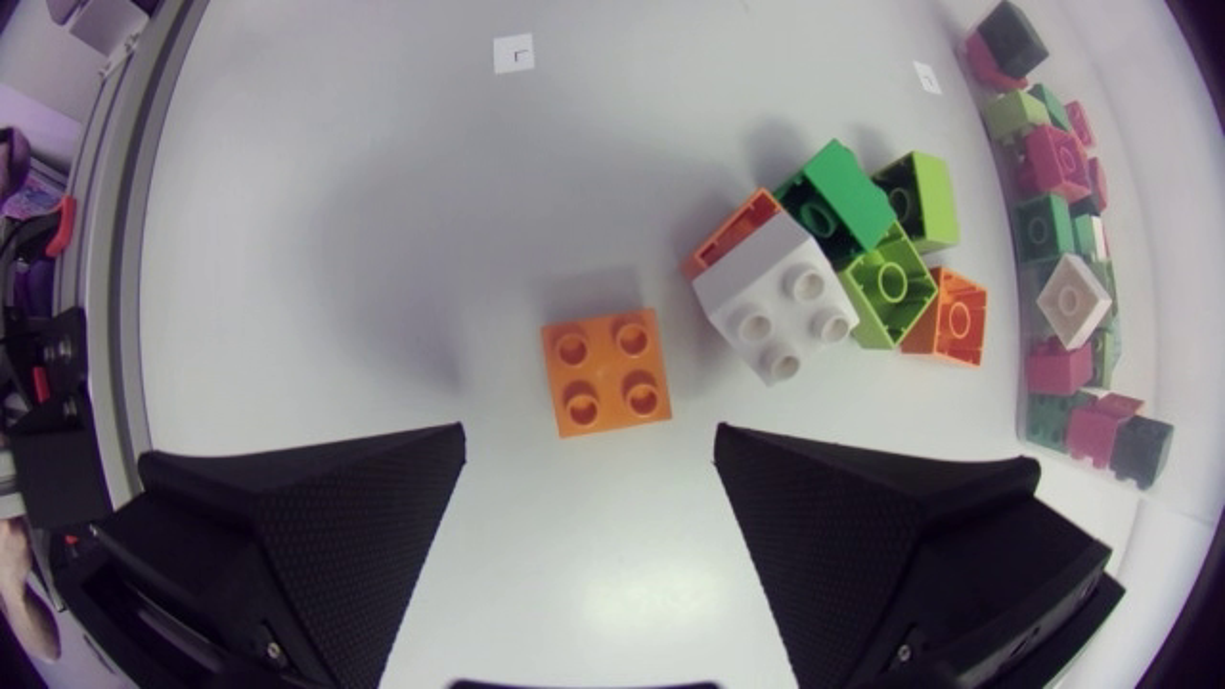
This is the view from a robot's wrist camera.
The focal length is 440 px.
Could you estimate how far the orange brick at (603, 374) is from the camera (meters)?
0.116 meters
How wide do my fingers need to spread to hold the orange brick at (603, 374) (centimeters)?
3.2 centimeters
